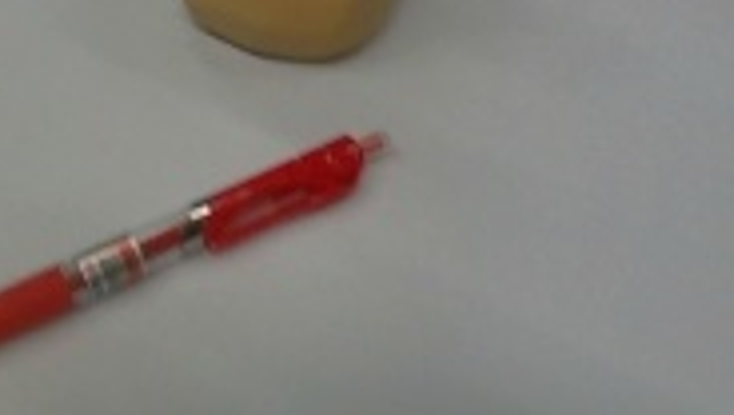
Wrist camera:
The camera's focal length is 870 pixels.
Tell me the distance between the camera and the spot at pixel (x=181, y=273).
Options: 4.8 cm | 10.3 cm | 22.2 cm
22.2 cm
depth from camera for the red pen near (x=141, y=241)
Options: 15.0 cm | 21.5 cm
21.5 cm
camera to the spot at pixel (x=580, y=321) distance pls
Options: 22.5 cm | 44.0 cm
22.5 cm
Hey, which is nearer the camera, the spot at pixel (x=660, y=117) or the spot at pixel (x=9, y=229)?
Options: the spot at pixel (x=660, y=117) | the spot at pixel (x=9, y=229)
the spot at pixel (x=9, y=229)
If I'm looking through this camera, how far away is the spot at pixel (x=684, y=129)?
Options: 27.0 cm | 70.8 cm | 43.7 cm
27.0 cm
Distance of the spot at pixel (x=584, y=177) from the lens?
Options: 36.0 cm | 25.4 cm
25.4 cm
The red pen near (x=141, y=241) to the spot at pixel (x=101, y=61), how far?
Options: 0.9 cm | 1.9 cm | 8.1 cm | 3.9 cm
8.1 cm
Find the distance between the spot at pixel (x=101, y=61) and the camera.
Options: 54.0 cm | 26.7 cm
26.7 cm
